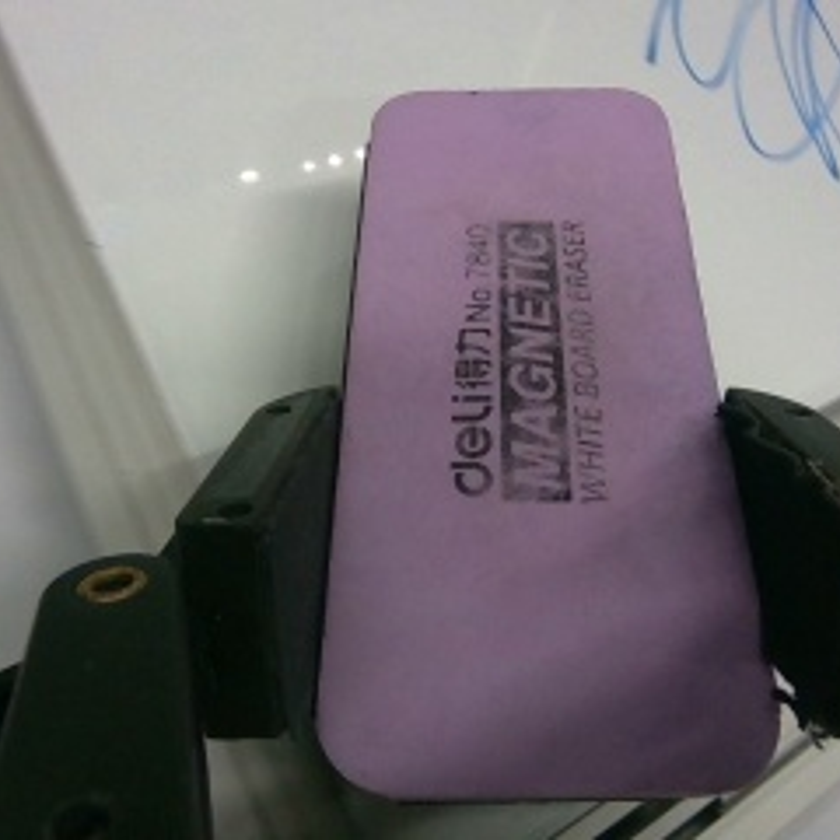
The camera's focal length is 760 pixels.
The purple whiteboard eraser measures 4.7 cm across.
